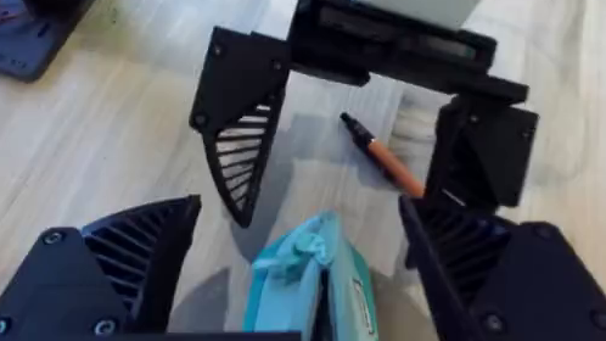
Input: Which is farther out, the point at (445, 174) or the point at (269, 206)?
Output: the point at (269, 206)
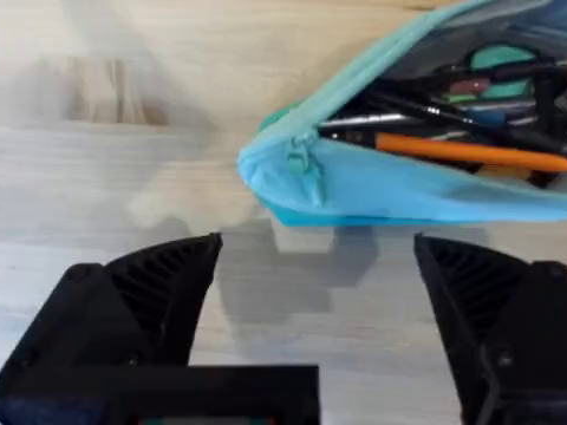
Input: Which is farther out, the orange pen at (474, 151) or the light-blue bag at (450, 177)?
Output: the orange pen
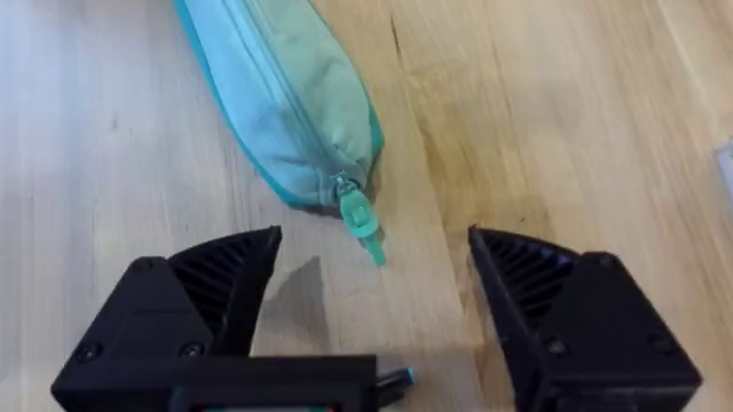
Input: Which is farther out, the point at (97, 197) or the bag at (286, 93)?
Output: the point at (97, 197)
